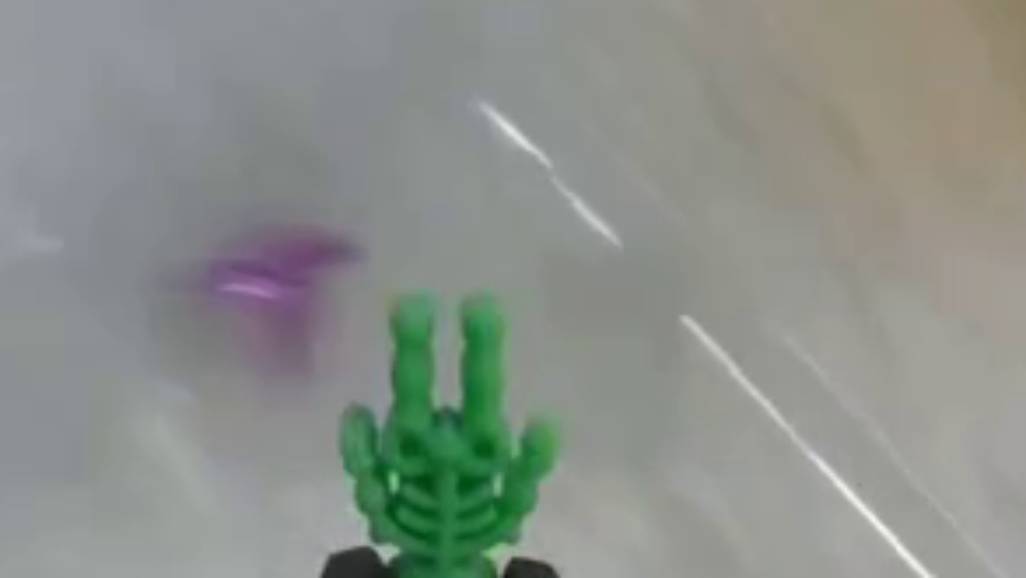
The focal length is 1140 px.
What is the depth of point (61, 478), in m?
0.162
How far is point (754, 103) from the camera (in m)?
0.155
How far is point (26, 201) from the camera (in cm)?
15.3
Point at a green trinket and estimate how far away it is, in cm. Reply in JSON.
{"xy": [442, 467], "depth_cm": 10.1}
